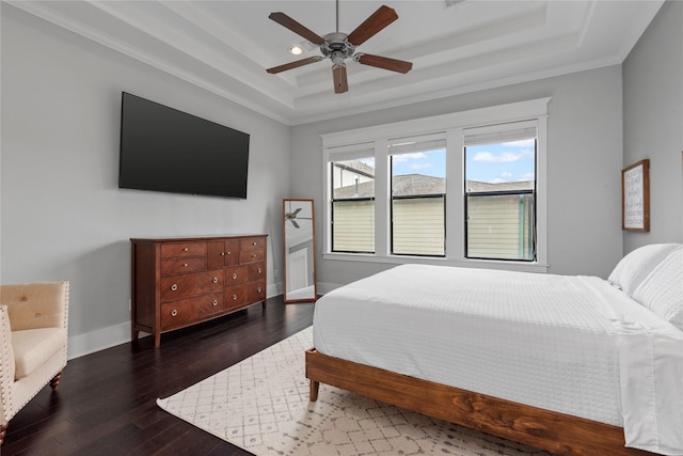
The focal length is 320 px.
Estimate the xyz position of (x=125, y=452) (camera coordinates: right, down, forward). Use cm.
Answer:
(-110, 114, 162)

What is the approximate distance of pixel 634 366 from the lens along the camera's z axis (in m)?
1.23

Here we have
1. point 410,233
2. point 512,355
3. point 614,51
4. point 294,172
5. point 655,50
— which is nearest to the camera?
point 512,355

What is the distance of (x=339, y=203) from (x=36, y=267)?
3621 millimetres

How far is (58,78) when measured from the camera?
2689 millimetres

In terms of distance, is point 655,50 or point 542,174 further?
point 542,174

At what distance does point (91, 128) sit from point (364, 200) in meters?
3.37

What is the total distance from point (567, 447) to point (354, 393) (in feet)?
3.71

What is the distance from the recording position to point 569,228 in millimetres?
3566

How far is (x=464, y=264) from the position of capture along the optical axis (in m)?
4.13

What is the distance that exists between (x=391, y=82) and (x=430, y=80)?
522 mm

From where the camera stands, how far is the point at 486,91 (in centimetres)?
398

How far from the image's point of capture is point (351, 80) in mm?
4266

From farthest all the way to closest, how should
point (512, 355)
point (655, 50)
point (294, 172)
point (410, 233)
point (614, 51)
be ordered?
point (294, 172) > point (410, 233) > point (614, 51) > point (655, 50) > point (512, 355)

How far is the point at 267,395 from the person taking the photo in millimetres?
2154

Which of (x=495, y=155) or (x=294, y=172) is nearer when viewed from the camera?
(x=495, y=155)

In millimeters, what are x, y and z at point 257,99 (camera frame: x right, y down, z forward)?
(-1172, -1792, 4473)

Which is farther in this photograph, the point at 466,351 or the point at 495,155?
the point at 495,155

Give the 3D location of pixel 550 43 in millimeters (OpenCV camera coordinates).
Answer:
(2135, -1889, 3271)

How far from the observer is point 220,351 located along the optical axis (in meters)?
2.90

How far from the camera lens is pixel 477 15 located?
3088mm

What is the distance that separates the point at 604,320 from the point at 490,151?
3.01 meters

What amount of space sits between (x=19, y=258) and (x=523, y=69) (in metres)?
5.10
